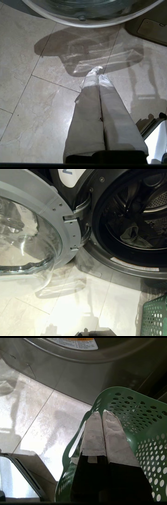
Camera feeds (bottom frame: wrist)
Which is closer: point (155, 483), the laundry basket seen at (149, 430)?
Point (155, 483).
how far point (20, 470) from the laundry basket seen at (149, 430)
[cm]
Roughly 47.3 cm in a straight line.
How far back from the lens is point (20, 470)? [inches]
Point (20, 470) sits about 16.7 in away.
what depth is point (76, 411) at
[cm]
73.7 cm, roughly.
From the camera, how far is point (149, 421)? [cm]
54.5 cm from the camera.
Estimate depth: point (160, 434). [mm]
About 523 mm.
